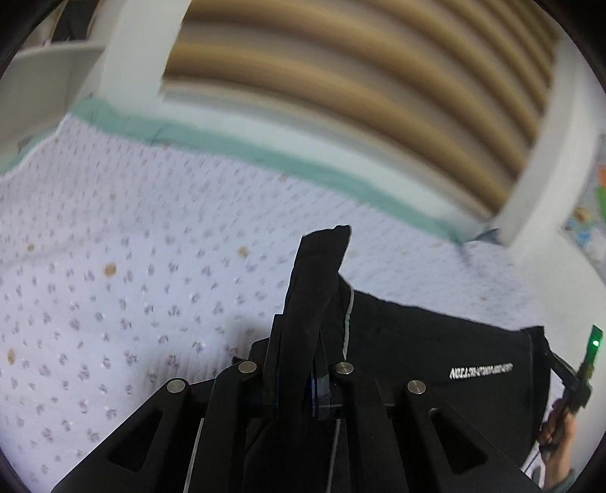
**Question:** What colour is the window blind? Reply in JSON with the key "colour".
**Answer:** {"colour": "brown"}

**Question:** So how far away from us is the point at (444,165) in this picture? [cm] Digits only.
**Answer:** 68.2

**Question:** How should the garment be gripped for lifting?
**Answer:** Pinch a raised fold, then lift gently.

**Question:** The point at (231,423) and the point at (152,358): which is further from the camera?
**Answer:** point at (152,358)

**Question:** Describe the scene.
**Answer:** A dark piece of clothing with a small line of white lettering lies on a bed with a patterned cover, and part of it is bunched up near the gripper. Behind the bed is a window covered by a pleated blind. At the right, a hand holds a dark device with a green light.

**Question:** Which is closest to the camera between the white bedspread at (133,284) and the point at (265,152)?
**Answer:** white bedspread

